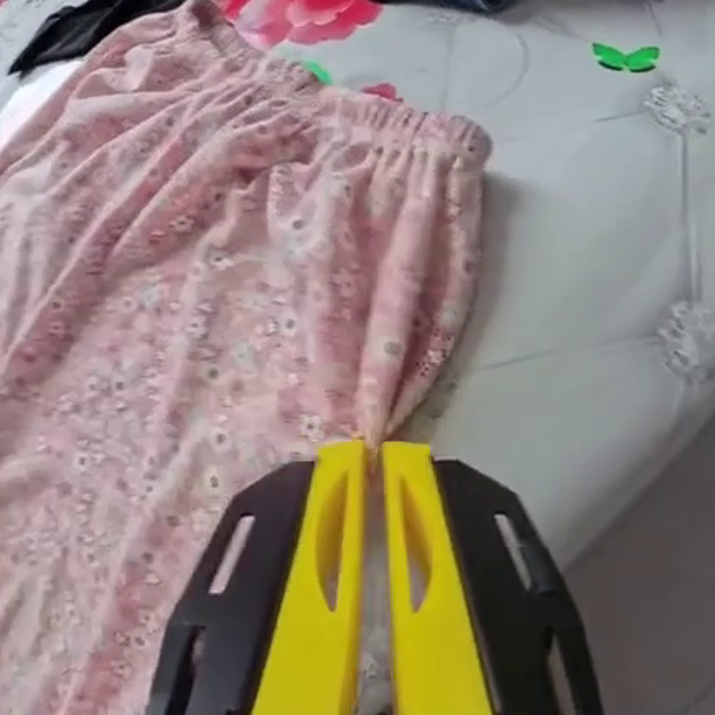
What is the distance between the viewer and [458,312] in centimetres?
17.6

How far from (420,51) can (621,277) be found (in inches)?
6.79

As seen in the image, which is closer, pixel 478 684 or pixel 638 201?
pixel 478 684

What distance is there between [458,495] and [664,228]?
16.1cm

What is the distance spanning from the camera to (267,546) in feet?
0.271

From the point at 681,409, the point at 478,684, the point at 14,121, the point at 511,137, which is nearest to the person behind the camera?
the point at 478,684

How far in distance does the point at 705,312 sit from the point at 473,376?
105 millimetres

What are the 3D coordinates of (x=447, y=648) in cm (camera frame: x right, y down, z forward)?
(1.5, 4.5, 6.2)

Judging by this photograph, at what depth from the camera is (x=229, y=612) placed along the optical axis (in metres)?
0.068

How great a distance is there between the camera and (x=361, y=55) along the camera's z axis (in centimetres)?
25.4

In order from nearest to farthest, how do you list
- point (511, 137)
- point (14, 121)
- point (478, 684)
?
point (478, 684) → point (511, 137) → point (14, 121)

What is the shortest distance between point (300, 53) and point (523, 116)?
15.1 cm

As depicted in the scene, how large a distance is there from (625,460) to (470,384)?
0.227 ft

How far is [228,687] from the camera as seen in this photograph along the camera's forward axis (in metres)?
0.055

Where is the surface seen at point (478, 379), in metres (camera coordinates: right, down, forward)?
(0.047, 0.008, 0.178)

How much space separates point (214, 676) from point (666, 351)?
18.9 centimetres

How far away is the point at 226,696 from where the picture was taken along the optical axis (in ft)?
0.177

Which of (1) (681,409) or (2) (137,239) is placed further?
(2) (137,239)

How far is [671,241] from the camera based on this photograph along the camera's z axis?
0.172 meters

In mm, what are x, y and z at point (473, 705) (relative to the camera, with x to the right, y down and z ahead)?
(17, 49, 53)

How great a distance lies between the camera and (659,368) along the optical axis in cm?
16.4

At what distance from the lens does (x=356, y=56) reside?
0.256 meters

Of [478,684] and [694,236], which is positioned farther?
[694,236]
